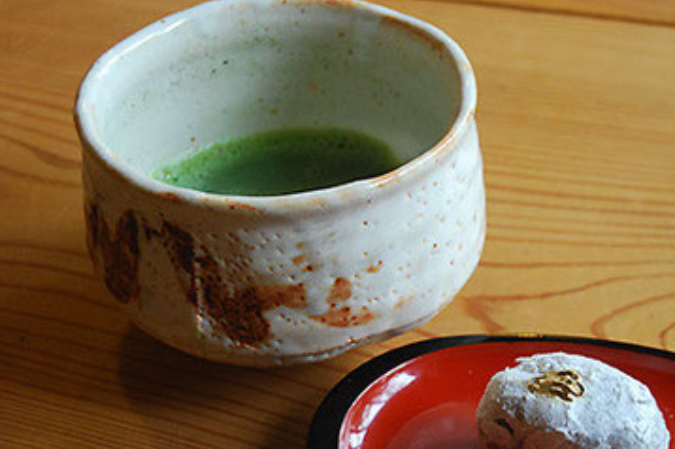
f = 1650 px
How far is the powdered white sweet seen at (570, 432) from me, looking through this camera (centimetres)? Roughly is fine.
41 cm
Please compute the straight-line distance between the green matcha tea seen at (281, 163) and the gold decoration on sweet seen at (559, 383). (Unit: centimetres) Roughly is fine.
14 cm
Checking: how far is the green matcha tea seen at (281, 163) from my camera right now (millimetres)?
508 mm
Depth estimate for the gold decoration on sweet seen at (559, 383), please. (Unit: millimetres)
416 mm
